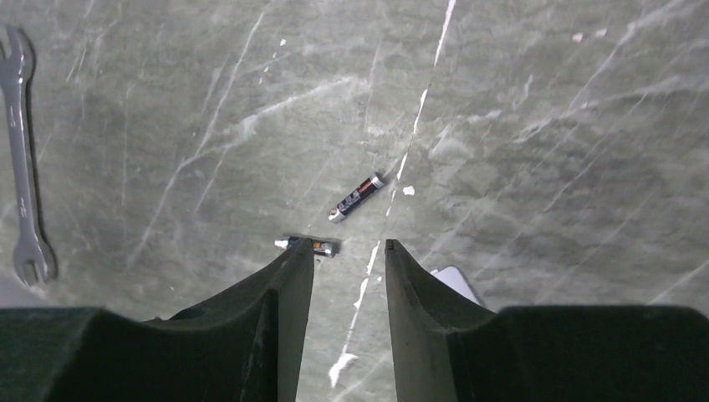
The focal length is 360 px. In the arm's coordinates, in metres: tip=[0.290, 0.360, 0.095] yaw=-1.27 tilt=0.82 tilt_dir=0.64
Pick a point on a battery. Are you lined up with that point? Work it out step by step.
Battery: at (373, 183)
Going straight down, the gripper lands at: (398, 214)
Error right in the picture ≈ -0.014 m
Error up in the picture ≈ 0.020 m
Picture right, in the arm's axes = (cos(yaw), sin(yaw)) = (cos(-1.27), sin(-1.27)) = (0.296, -0.955)
Picture up, in the arm's axes = (-sin(yaw), cos(yaw)) = (0.955, 0.296)
Move = error right × picture right + error up × picture up = -0.014 × (0.296, -0.955) + 0.020 × (0.955, 0.296) = (0.015, 0.019) m
Target = tip + move = (0.290, 0.360) + (0.015, 0.019) = (0.305, 0.379) m
Distance to move = √(0.015² + 0.019²) = 0.024 m
Lined up (within 0.02 m)? 0.024 ≥ 0.02, so no
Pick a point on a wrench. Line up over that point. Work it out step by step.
Wrench: at (33, 255)
Going straight down, the gripper lands at: (398, 214)
Error right in the picture ≈ -0.340 m
Error up in the picture ≈ -0.055 m
Picture right, in the arm's axes = (cos(yaw), sin(yaw)) = (cos(-1.27), sin(-1.27)) = (0.296, -0.955)
Picture up, in the arm's axes = (-sin(yaw), cos(yaw)) = (0.955, 0.296)
Move = error right × picture right + error up × picture up = -0.340 × (0.296, -0.955) + (-0.055) × (0.955, 0.296) = (-0.153, 0.308) m
Target = tip + move = (0.290, 0.360) + (-0.153, 0.308) = (0.137, 0.668) m
Distance to move = √((-0.153)² + 0.308²) = 0.344 m
Lined up to begin with (within 0.02 m)? 0.344 ≥ 0.02, so no
